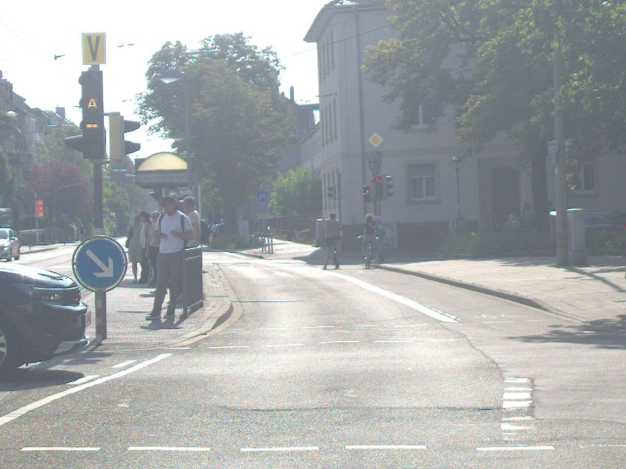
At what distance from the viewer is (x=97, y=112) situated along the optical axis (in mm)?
22391

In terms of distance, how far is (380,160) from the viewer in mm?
77973

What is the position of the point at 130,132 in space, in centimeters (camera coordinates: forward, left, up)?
(2258, 222, 124)

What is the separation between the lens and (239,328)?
25.3 metres

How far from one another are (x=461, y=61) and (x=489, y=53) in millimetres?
6922

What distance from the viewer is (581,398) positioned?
1502 centimetres

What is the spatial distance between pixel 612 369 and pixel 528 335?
5.82 meters

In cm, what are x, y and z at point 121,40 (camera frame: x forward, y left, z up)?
(2273, 235, 237)

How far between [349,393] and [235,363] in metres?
4.06

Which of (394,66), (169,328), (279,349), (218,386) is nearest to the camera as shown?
(218,386)

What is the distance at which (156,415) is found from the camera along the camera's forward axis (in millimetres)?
14009

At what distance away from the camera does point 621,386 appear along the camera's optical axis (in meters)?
15.7

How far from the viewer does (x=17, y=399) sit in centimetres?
1536

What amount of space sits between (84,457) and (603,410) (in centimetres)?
429

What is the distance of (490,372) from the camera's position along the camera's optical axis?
57.2ft

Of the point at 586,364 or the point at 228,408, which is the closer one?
the point at 228,408

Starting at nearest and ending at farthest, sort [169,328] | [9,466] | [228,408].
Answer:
[9,466] < [228,408] < [169,328]

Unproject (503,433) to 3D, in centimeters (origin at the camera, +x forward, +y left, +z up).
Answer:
(1272, -131, -136)

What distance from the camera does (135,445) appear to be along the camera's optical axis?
1204 cm

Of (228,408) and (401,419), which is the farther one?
(228,408)

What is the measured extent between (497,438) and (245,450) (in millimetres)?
1722

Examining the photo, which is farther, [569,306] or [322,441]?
[569,306]

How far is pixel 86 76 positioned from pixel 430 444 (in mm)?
11520
